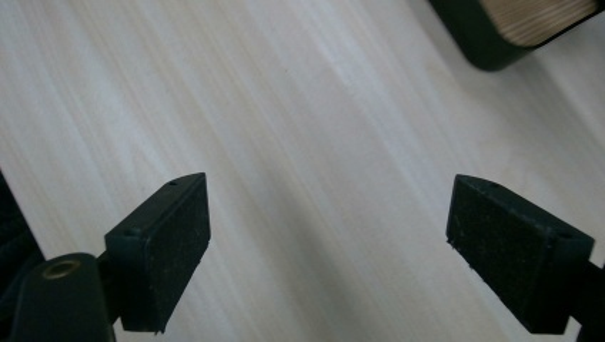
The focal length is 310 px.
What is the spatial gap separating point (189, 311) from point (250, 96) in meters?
0.124

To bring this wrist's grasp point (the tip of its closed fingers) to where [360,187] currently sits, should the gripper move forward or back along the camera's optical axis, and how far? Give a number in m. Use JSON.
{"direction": "forward", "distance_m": 0.067}

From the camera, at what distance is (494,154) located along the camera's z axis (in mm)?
188

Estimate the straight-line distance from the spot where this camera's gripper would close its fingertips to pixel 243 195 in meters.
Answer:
0.075

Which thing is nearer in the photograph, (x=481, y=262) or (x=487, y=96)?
(x=481, y=262)

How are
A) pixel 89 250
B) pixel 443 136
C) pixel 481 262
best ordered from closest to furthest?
pixel 481 262 → pixel 89 250 → pixel 443 136

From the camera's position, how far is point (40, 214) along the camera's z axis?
165mm

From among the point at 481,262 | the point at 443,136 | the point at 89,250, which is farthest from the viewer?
the point at 443,136

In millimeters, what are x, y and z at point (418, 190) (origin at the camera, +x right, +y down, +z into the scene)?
(68, 11, 181)

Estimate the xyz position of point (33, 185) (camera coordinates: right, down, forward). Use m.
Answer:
(-0.146, 0.008, 0.167)

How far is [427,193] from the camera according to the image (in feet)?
0.595

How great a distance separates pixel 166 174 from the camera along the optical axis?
0.173 metres

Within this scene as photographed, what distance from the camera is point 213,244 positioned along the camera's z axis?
0.553 ft

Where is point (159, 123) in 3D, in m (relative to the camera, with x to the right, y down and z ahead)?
(-0.082, -0.027, 0.177)

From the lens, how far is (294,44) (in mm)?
190

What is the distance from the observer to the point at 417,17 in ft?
0.653

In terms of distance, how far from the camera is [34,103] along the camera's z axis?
0.571 feet

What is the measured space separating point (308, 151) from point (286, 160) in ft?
0.046

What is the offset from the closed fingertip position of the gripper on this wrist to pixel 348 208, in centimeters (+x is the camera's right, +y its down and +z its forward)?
(1.8, 1.5, 6.4)

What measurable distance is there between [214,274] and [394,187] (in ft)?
0.366

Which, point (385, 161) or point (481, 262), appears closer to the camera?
point (481, 262)

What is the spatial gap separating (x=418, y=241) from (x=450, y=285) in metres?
0.030

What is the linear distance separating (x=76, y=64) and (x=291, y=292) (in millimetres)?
180

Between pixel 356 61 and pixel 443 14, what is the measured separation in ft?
0.215

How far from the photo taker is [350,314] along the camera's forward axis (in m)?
0.168

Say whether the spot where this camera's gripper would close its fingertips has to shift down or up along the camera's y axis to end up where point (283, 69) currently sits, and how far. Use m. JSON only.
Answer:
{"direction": "up", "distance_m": 0.068}

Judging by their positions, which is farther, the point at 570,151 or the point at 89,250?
the point at 570,151
